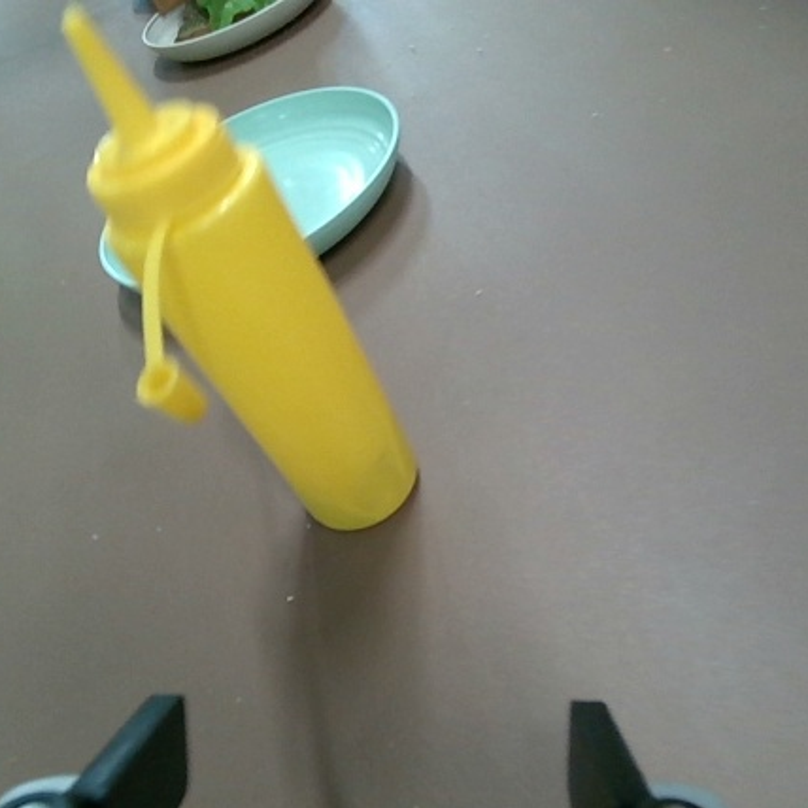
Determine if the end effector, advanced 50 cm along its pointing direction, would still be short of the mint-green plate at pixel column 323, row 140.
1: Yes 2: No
2
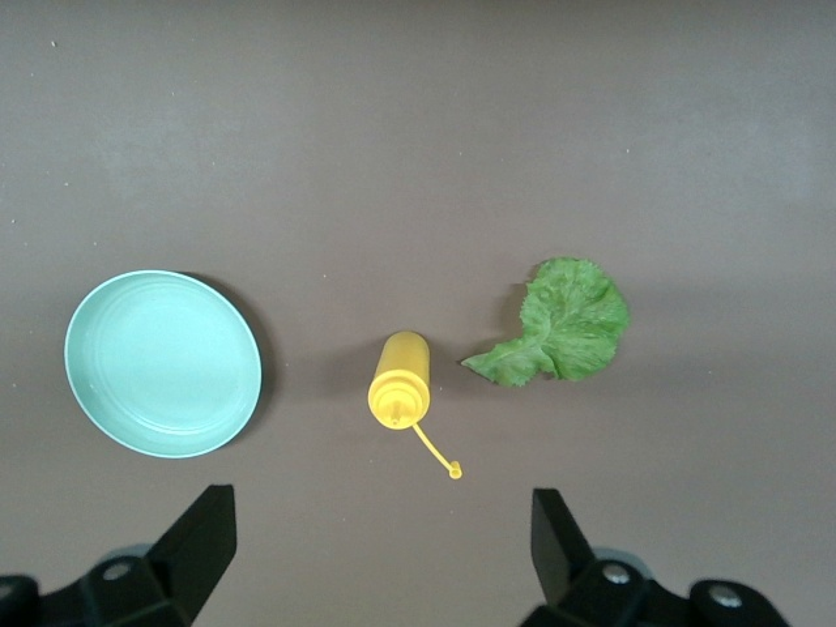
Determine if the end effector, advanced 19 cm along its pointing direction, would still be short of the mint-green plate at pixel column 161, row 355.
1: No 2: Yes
2
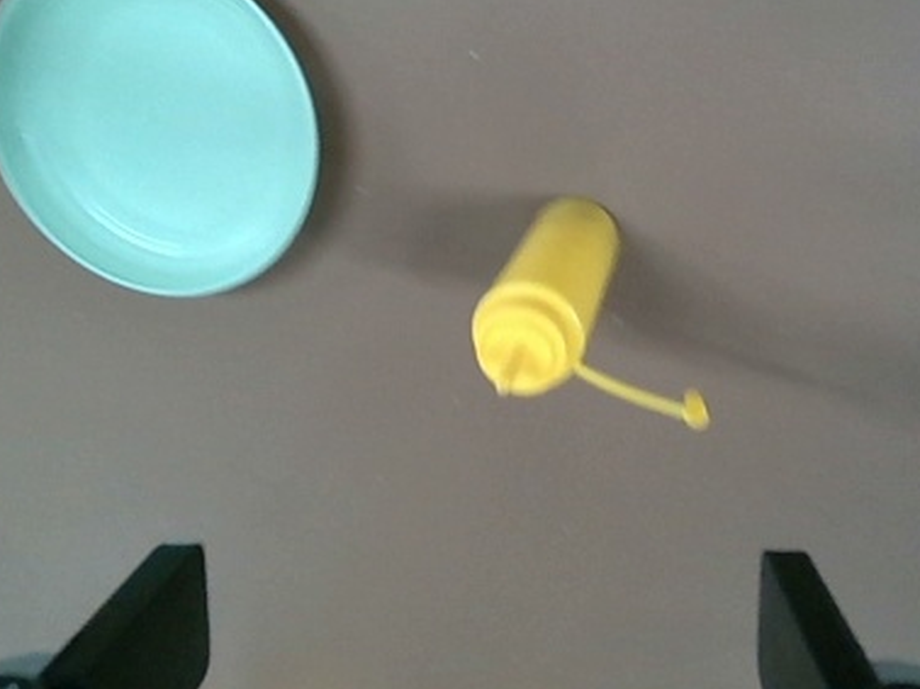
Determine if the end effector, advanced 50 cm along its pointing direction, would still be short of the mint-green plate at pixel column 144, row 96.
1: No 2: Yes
1
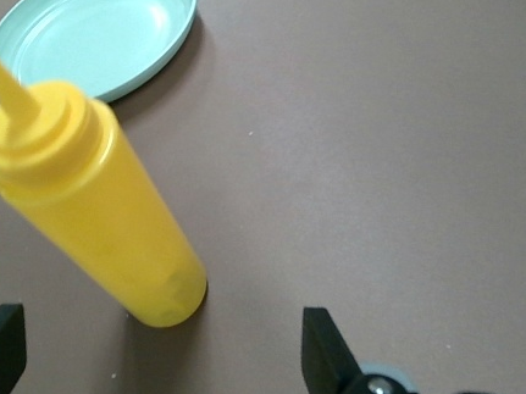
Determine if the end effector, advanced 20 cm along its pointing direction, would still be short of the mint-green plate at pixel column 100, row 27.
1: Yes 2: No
1
